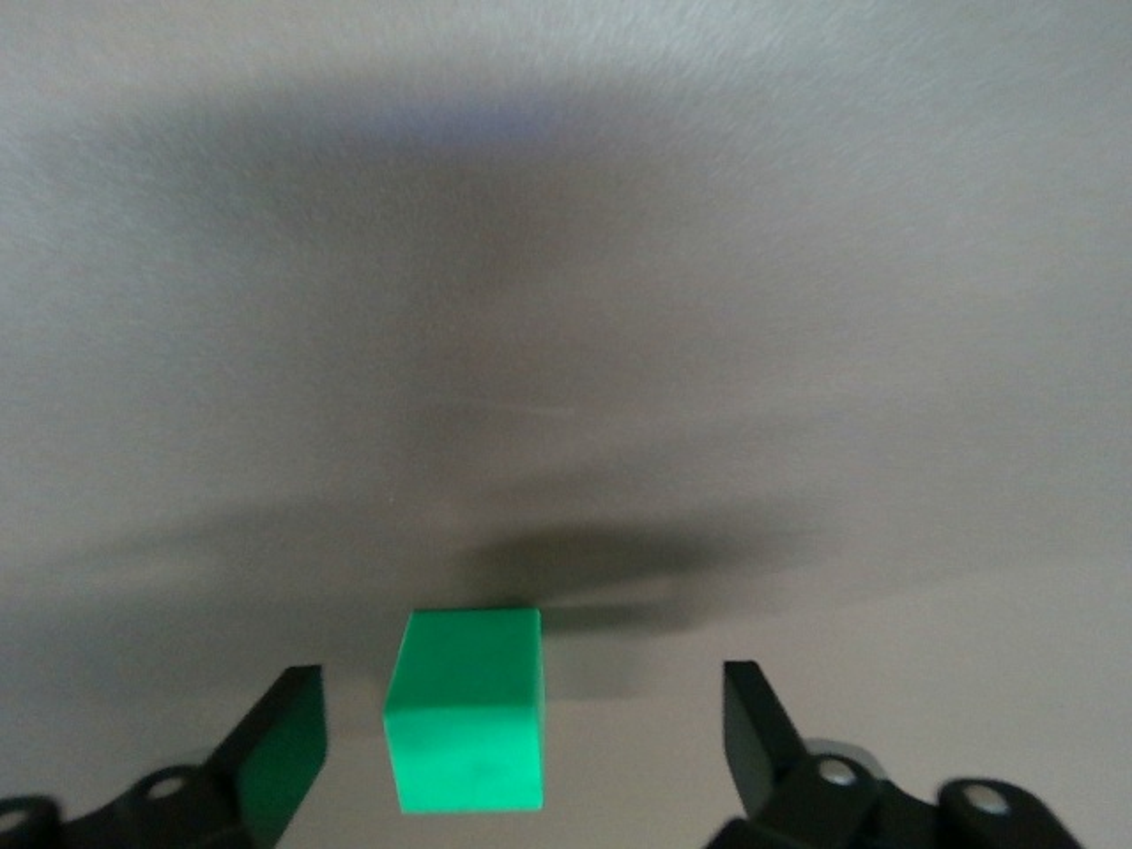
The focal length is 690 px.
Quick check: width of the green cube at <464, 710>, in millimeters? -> 36 millimeters
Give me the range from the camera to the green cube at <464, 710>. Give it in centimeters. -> 15.6 centimeters
